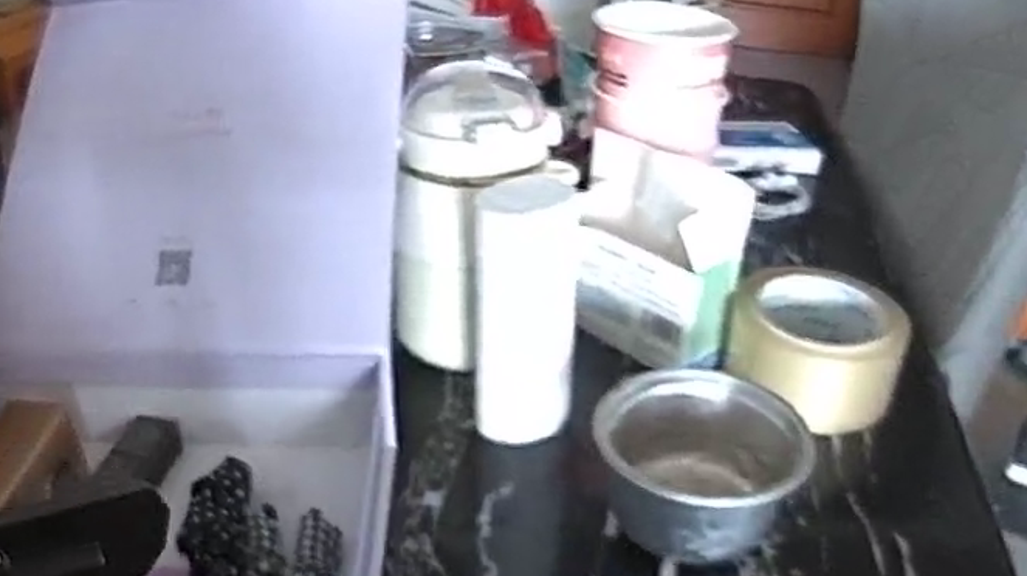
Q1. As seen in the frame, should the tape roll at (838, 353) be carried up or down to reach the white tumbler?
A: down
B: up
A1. B

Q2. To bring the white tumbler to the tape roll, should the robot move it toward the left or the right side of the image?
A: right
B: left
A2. A

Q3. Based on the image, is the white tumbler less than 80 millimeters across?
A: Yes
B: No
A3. A

